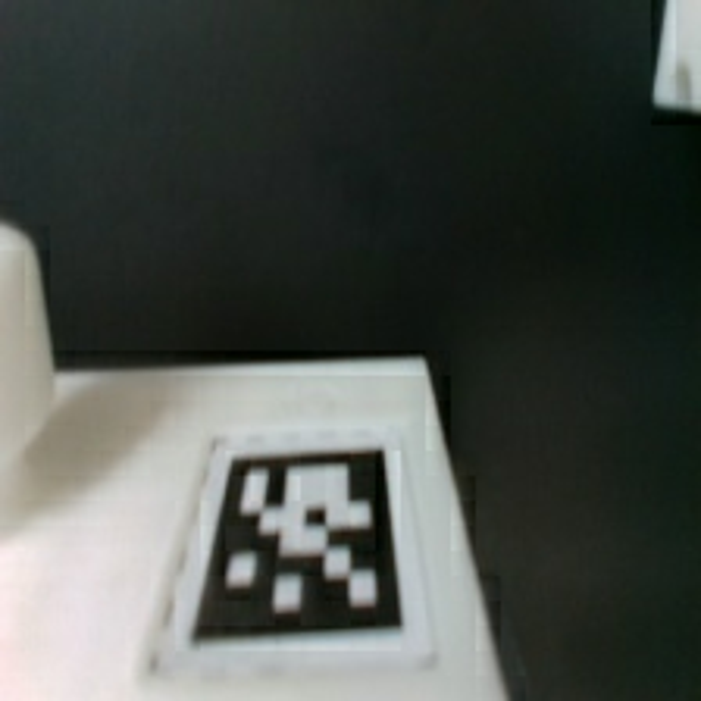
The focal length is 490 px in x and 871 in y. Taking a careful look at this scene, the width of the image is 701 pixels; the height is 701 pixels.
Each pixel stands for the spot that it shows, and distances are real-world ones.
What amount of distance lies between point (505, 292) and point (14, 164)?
0.091m

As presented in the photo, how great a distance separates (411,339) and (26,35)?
7.4cm

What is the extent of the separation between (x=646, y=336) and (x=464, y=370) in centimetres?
3.5

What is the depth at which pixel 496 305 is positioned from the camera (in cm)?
9.4

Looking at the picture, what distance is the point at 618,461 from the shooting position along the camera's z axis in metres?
0.101

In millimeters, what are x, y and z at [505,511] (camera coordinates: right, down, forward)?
(31, 19, 103)

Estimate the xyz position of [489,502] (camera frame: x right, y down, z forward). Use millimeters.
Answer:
(28, 18, 102)

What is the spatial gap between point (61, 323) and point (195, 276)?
0.087 ft

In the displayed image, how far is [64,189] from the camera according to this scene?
0.090 m

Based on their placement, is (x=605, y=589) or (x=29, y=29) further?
(x=605, y=589)

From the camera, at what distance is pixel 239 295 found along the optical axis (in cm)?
9.4

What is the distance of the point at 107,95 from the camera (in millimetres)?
87

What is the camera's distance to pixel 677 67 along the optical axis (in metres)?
0.082

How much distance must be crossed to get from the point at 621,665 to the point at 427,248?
0.070m

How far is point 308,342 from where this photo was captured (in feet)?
0.313

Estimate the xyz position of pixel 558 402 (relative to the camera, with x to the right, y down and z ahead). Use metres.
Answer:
(0.040, 0.006, 0.098)

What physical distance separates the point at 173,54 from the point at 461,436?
67 mm

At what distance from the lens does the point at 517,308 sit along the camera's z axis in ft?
0.310

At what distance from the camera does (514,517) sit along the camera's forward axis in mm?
103
